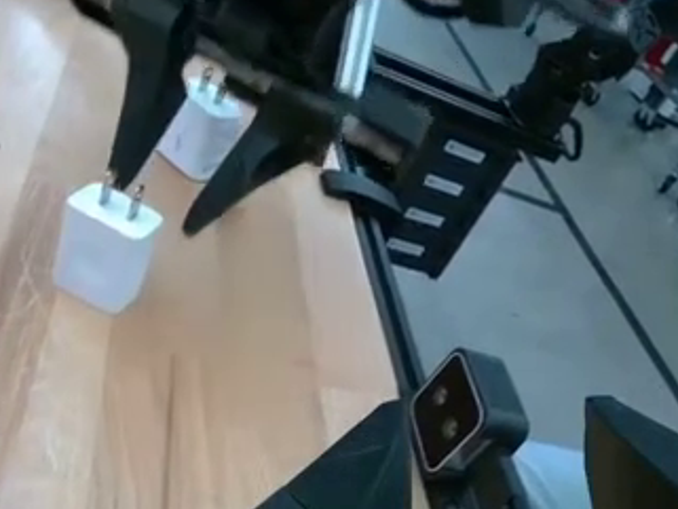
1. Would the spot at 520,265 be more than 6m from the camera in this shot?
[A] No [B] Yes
A
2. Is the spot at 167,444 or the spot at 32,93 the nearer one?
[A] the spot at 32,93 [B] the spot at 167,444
B
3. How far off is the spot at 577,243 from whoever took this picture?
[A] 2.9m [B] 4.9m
A
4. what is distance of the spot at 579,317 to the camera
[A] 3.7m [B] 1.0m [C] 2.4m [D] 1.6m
C
